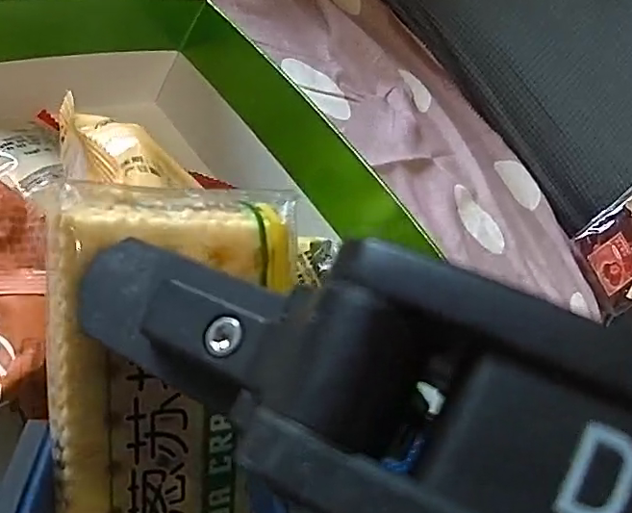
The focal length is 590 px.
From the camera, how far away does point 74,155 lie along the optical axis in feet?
0.489

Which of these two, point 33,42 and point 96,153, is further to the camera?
point 33,42

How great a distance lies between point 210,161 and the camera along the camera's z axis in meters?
0.299

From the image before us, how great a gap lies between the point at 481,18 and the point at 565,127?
16.7 cm

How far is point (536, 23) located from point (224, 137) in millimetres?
565

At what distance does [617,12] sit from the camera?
67.5 centimetres

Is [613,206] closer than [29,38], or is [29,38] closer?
[29,38]

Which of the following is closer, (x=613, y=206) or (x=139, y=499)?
(x=139, y=499)

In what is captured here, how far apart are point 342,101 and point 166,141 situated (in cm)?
21.8

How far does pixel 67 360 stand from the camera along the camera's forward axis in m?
0.094

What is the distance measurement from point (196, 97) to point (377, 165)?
0.181 meters

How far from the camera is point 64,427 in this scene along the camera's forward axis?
9.4 cm

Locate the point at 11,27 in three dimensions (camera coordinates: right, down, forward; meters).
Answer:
(-0.117, -0.096, 0.203)

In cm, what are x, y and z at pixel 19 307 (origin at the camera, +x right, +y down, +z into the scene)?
(-7.0, 1.2, 12.7)

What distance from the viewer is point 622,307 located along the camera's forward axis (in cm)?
60.7

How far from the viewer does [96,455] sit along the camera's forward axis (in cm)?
9.8

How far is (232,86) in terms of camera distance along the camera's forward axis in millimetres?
279
